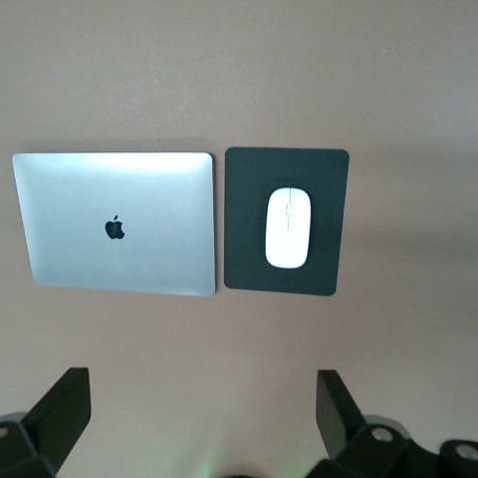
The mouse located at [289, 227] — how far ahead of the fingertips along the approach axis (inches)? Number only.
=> 14.5
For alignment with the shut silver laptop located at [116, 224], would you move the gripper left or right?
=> left
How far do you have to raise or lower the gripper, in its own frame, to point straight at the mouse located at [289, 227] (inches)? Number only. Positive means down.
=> -2.0
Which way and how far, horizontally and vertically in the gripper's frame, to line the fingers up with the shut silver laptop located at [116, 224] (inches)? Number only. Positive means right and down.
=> [-6.1, -2.1]
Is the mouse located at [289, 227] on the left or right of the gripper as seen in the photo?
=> right
